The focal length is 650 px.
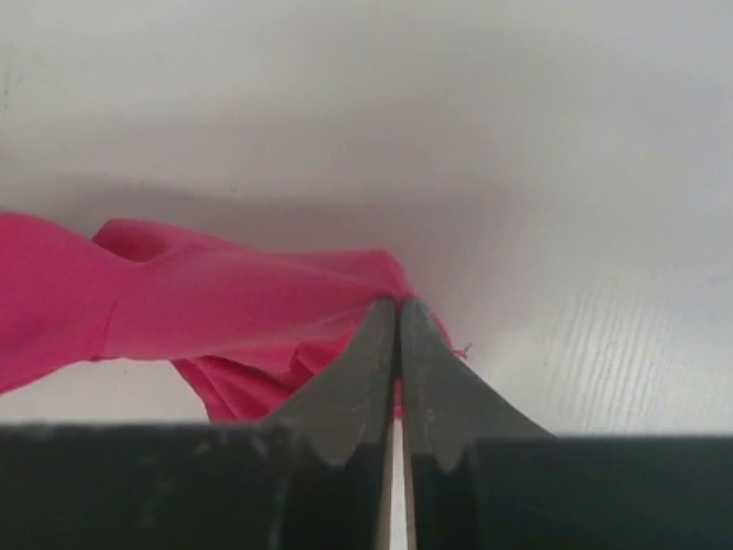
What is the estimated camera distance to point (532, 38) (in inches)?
14.67

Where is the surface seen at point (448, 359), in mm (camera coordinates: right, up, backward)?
(14, -14, -106)

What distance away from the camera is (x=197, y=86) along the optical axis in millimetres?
432

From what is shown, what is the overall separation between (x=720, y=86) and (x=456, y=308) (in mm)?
197

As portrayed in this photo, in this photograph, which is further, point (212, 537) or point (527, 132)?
point (527, 132)

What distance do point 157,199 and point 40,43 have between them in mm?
149

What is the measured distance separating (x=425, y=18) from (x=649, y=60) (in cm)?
13.6

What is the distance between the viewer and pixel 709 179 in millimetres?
349

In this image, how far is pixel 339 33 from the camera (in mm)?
404

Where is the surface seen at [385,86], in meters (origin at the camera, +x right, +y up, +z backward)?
(0.012, 0.118, -0.397)

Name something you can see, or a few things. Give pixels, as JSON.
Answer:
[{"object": "crimson t-shirt", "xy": [170, 306]}]

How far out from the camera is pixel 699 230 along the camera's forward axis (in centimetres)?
35.2

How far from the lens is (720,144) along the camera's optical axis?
13.66 inches

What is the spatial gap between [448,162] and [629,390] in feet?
0.56

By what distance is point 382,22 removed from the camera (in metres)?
0.40

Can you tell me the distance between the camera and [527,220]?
377mm

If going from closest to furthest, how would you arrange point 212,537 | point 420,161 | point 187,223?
point 212,537 → point 420,161 → point 187,223

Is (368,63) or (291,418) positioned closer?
(291,418)
